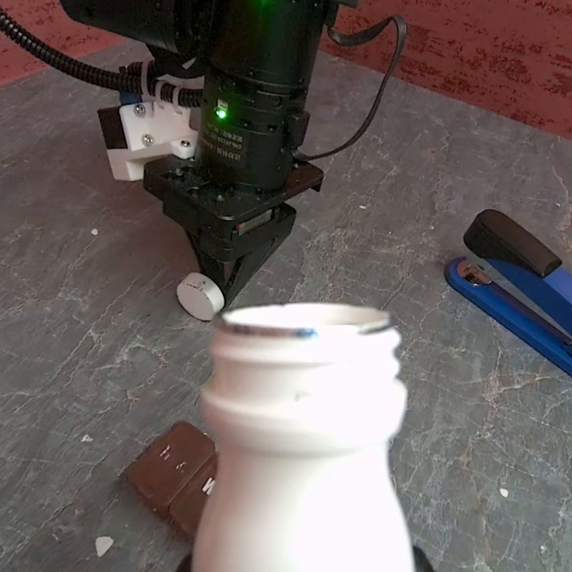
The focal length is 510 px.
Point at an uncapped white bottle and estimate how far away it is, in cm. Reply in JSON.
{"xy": [300, 438], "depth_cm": 6.2}
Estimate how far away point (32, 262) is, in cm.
38.5
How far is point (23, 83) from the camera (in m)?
0.586
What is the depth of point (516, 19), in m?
0.618
